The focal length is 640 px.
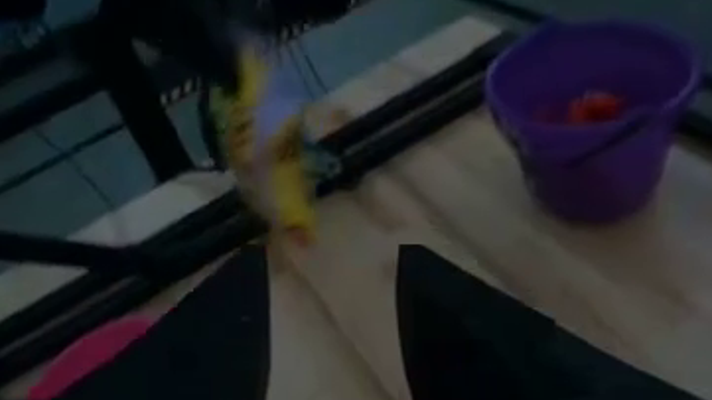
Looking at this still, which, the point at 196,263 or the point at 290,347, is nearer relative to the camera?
the point at 290,347

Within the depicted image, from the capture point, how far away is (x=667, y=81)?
0.572 m

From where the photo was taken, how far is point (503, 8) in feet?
8.865

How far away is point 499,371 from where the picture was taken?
72mm

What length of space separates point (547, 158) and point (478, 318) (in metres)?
0.496

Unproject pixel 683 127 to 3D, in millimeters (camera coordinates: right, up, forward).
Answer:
(323, 74, 677)

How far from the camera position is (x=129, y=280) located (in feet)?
2.256

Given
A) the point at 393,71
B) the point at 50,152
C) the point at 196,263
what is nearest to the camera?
the point at 196,263

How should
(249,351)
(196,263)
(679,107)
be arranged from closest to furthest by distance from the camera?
(249,351), (679,107), (196,263)

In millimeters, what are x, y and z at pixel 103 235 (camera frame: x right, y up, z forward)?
(-321, -46, 786)

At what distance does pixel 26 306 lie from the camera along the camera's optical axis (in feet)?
2.270

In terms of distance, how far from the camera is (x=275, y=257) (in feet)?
2.263

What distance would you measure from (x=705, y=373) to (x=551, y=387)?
1.628ft

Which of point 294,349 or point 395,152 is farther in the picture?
point 395,152

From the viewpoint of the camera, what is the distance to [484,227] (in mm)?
648

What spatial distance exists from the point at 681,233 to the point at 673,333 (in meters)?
0.105

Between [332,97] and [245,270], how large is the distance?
0.809m

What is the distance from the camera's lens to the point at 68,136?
2.857 m

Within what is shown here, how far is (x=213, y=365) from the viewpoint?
0.211ft

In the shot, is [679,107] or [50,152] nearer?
[679,107]

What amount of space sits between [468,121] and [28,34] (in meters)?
0.860

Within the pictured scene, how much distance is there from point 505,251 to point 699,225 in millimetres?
160

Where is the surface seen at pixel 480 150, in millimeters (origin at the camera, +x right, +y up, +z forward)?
(135, 56, 734)
